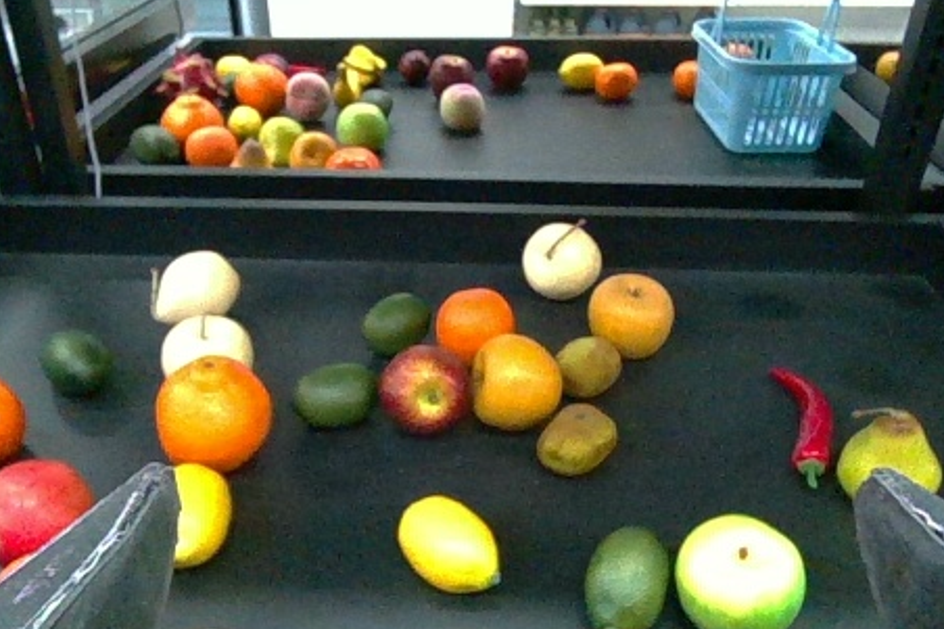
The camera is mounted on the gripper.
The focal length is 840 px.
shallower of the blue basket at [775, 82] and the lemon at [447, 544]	The lemon
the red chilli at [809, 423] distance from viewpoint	74.3 centimetres
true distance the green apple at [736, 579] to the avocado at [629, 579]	7.0 centimetres
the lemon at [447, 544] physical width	8.8 centimetres
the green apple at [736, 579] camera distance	54.9 centimetres
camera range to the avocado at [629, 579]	56.8 centimetres
